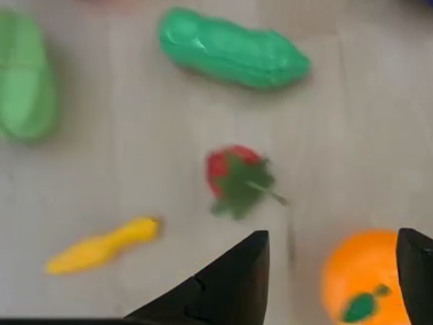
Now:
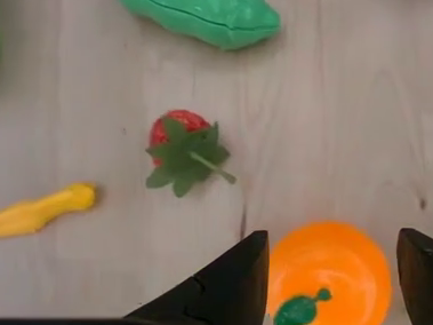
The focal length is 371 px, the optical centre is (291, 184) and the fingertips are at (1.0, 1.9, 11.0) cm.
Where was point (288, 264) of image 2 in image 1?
[348, 267]
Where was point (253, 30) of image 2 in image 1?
[287, 73]
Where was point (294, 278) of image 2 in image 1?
[355, 279]
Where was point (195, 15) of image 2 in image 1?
[238, 64]
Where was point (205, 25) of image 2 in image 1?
[246, 72]
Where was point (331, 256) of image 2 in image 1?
[384, 258]
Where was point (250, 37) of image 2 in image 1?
[286, 79]
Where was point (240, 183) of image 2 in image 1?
[288, 204]
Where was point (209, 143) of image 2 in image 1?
[262, 171]
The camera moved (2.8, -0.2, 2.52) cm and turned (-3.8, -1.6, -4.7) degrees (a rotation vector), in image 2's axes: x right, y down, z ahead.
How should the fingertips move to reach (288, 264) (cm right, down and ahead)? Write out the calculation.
Match in image 1: (348, 267)
Lens distortion: small
Without the rotation = (348, 267) rotated by (3.8, 1.6, 4.7) degrees = (352, 247)
Disparity in x = 352 - 288 = 64 px
Pixels from centre = 352 - 291 = 61 px
Depth = (focal length * move right - pixels from centre * move ahead) / disparity = (371 * 2.8 - 61 * 2.52) / 64 = (1038.8 - 153.72) / 64 = 885.08 / 64 = 13.8 cm
Right of the camera = (x - centre x) * depth / focal length = (288 - 291) * 13.8 / 371 = -0.1 cm
Down from the camera = (y - centre y) * depth / focal length = (264 - 184) * 13.8 / 371 = 3.0 cm
From the fingertips = (right, down, depth) - fingertips = (-0.1, 3.0, 13.8) - (1.0, 1.9, 11.0) = (-1.1, 1.1, 2.8) cm
Would the fingertips close on that exact spot? no
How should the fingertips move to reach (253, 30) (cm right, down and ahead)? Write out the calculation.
Match in image 1: (287, 73)
Lens distortion: small
Without the rotation = (287, 73) rotated by (3.8, 1.6, 4.7) degrees = (308, 46)
Disparity in x = 308 - 253 = 55 px
Pixels from centre = 308 - 291 = 17 px
Depth = (focal length * move right - pixels from centre * move ahead) / disparity = (371 * 2.8 - 17 * 2.52) / 55 = (1038.8 - 42.84) / 55 = 995.96 / 55 = 18.1 cm
Right of the camera = (x - centre x) * depth / focal length = (253 - 291) * 18.1 / 371 = -1.9 cm
Down from the camera = (y - centre y) * depth / focal length = (30 - 184) * 18.1 / 371 = -7.5 cm
From the fingertips = (right, down, depth) - fingertips = (-1.9, -7.5, 18.1) - (1.0, 1.9, 11.0) = (-2.9, -9.4, 7.1) cm
Would the fingertips close on that exact spot? no
